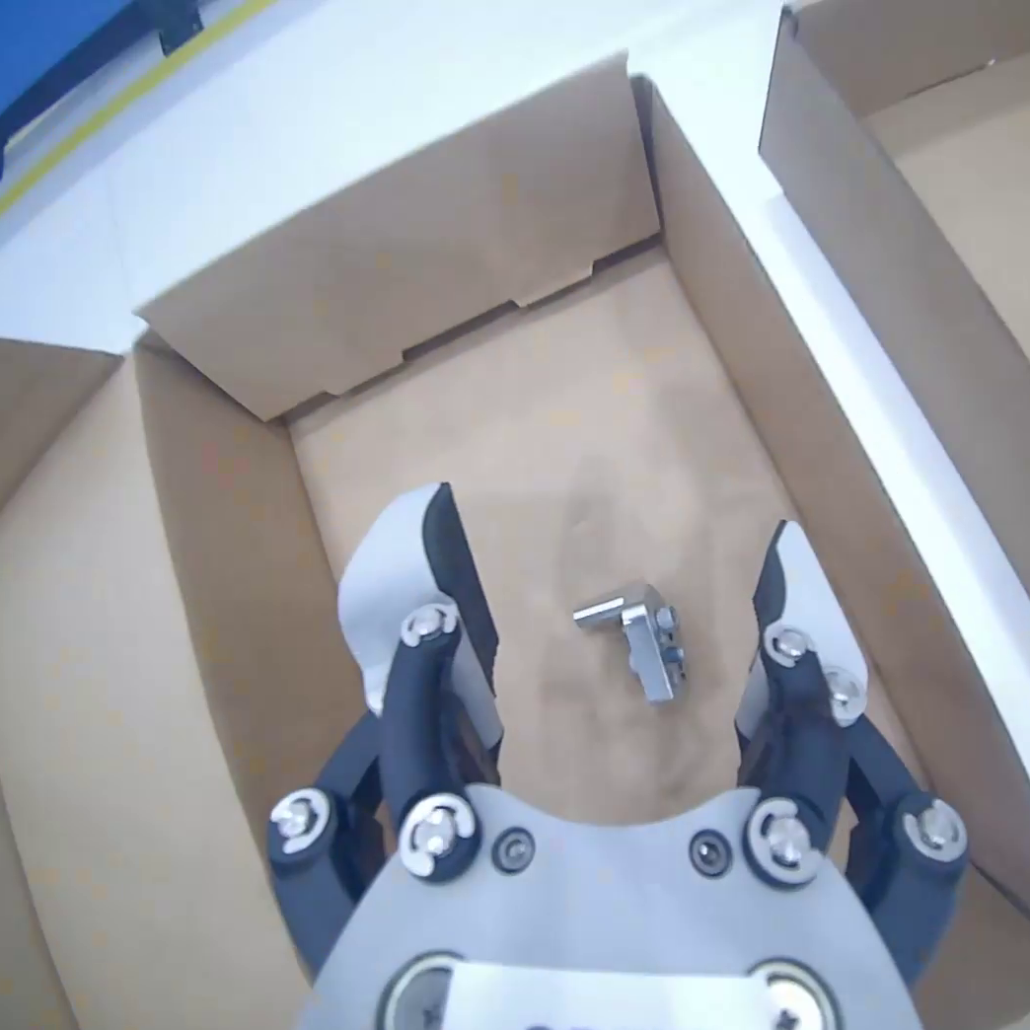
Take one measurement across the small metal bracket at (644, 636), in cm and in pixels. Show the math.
True span ≈ 4.2 cm
Edge pixels: (609, 600), (685, 680)
Span in pixels = √((685 - 609)² + (680 - 600)²) = 110 px
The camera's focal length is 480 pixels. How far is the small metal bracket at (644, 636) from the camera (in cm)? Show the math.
Depth = focal length · true span / span in pixels = 480 · 4.2 / 110 = 18.3 cm
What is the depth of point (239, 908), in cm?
13.7
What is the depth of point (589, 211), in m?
0.17
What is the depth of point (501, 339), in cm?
21.0
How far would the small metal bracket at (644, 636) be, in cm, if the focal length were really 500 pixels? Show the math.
Depth = focal length · true span / span in pixels = 500 · 4.2 / 110 = 19.1 cm
